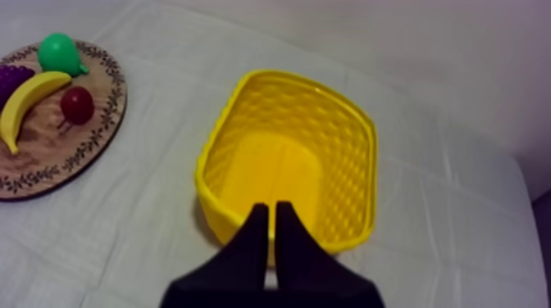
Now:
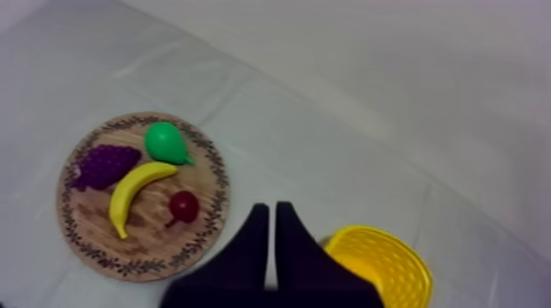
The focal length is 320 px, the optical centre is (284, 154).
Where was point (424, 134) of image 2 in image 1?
[326, 19]
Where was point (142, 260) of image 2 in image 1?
[33, 172]
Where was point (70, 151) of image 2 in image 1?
out of view
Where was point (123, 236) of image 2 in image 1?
[14, 150]
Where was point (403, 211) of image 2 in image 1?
hidden
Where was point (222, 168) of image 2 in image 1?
[117, 69]
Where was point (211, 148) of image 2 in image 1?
[106, 56]
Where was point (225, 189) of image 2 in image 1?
[120, 86]
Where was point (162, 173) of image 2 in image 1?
[55, 82]
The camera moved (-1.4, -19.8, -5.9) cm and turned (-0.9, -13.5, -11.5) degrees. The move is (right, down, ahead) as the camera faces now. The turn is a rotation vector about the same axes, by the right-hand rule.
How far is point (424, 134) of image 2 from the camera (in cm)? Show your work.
Same point in image 1: (326, 19)
Lens distortion: too large to triangulate
Depth ≈ 59.5 cm
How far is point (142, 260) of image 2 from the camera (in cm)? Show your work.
Same point in image 1: (33, 172)
Lens distortion: too large to triangulate
Depth ≈ 42.7 cm
